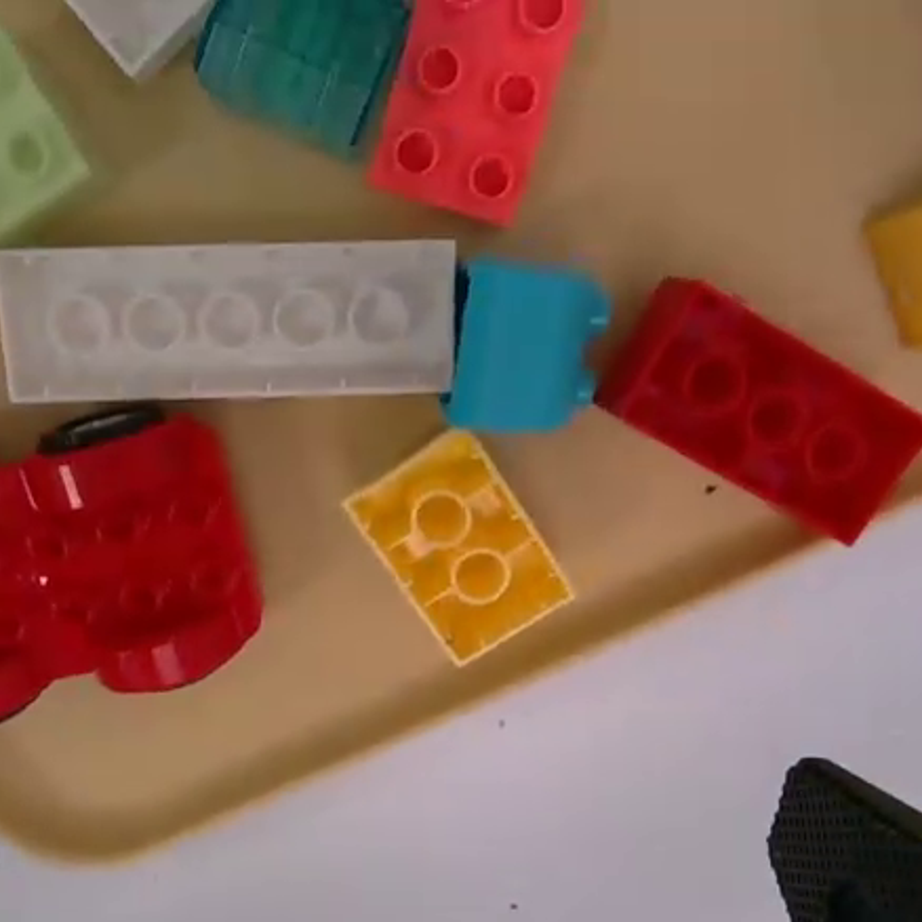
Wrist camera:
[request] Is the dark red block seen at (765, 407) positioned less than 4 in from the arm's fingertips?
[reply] No
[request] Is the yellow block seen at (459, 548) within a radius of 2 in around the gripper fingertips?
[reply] No
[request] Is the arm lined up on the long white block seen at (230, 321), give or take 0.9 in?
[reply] No
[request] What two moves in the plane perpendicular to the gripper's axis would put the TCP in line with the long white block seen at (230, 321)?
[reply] Left 1.3 in, then up 1.2 in
